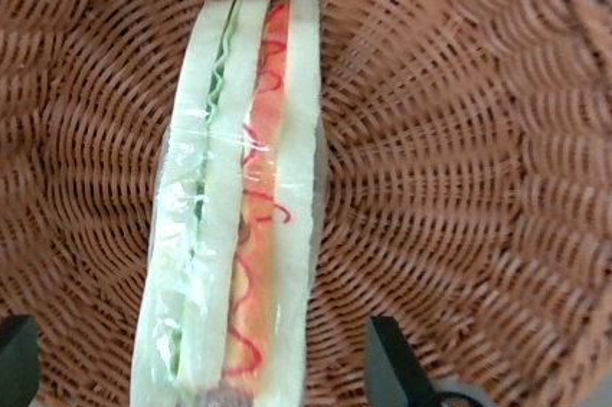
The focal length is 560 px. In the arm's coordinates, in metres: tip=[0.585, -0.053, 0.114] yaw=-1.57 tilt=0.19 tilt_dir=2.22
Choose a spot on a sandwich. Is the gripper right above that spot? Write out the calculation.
Sandwich: at (236, 239)
Spot straight below the gripper: (205, 324)
Error right in the picture ≈ 0.008 m
Error up in the picture ≈ 0.023 m
Picture right, in the arm's axes = (cos(yaw), sin(yaw)) = (cos(-1.57), sin(-1.57)) = (0.001, -1.000)
Picture up, in the arm's axes = (-sin(yaw), cos(yaw)) = (1.000, 0.001)
Move = error right * picture right + error up * picture up = 0.008 * (0.001, -1.000) + 0.023 * (1.000, 0.001) = (0.023, -0.008) m
New position = tip + move = (0.585, -0.053) + (0.023, -0.008) = (0.608, -0.061) m
Length of the move = sqrt(0.023^2 + (-0.008)^2) = 0.024 m
Lined up (within 0.02 m)? 0.024 >= 0.02, so no
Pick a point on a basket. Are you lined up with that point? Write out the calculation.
Basket: at (474, 154)
Spot straight below the gripper: (205, 324)
Error right in the picture ≈ 0.096 m
Error up in the picture ≈ 0.025 m
Picture right, in the arm's axes = (cos(yaw), sin(yaw)) = (cos(-1.57), sin(-1.57)) = (0.001, -1.000)
Picture up, in the arm's axes = (-sin(yaw), cos(yaw)) = (1.000, 0.001)
Move = error right * picture right + error up * picture up = 0.096 * (0.001, -1.000) + 0.025 * (1.000, 0.001) = (0.025, -0.096) m
New position = tip + move = (0.585, -0.053) + (0.025, -0.096) = (0.610, -0.149) m
Length of the move = sqrt(0.025^2 + (-0.096)^2) = 0.099 m
Lined up (within 0.02 m)? 0.099 >= 0.02, so no
